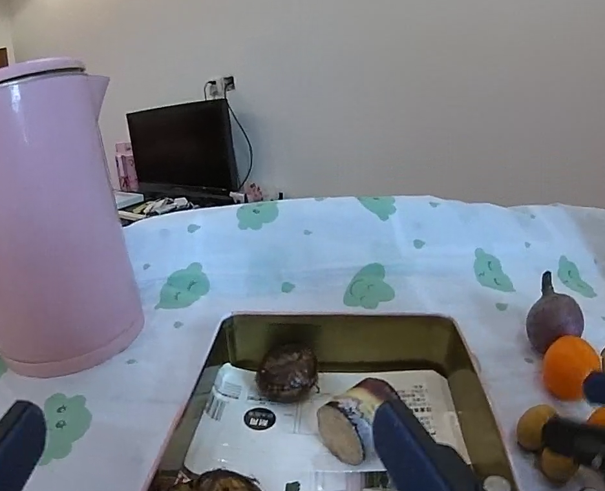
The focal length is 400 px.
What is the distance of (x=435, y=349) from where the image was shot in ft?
0.793

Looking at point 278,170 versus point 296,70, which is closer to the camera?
point 296,70

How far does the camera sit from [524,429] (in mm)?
182

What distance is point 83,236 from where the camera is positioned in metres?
0.243

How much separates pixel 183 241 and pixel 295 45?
4.605ft

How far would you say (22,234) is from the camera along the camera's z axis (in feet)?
0.696

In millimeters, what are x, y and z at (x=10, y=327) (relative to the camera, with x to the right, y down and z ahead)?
(-209, 56, 224)

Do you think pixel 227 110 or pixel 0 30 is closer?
pixel 227 110

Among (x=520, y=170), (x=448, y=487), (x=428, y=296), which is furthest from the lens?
(x=520, y=170)

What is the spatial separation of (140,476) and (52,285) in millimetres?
145

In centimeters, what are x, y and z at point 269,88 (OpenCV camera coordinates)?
(-11.8, -69.5, 164.9)

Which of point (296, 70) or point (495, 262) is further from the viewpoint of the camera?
point (296, 70)

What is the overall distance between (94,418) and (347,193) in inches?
58.16

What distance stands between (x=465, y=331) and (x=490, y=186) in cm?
114.7

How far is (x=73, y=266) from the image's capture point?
0.238 m

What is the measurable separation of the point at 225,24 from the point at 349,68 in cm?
66.8

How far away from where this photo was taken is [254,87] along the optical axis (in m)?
1.689

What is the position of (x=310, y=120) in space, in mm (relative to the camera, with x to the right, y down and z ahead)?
(50, -518, 1593)

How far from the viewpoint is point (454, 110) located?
126.6cm

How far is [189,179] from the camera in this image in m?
1.905

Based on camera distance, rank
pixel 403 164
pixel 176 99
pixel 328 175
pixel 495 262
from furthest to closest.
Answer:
pixel 176 99 → pixel 328 175 → pixel 403 164 → pixel 495 262

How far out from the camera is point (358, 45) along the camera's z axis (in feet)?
4.505

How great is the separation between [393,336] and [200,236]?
22.8 cm
